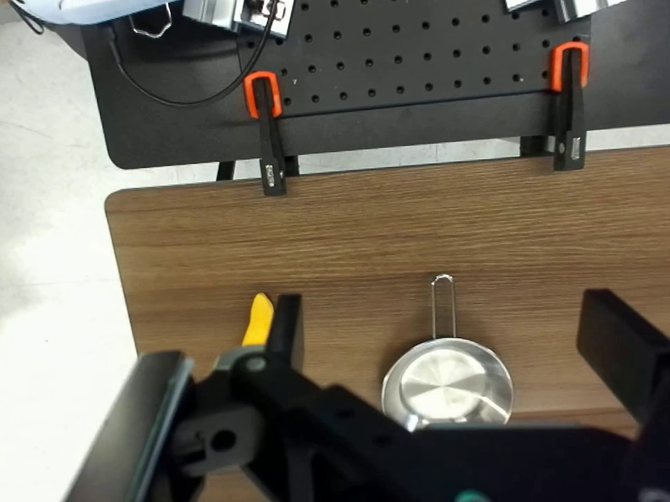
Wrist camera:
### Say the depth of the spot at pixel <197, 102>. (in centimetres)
47.2

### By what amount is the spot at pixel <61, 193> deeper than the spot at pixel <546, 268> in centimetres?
75.1

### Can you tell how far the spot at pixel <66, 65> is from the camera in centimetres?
116.2

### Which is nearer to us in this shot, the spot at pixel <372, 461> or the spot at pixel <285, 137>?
spot at pixel <372, 461>

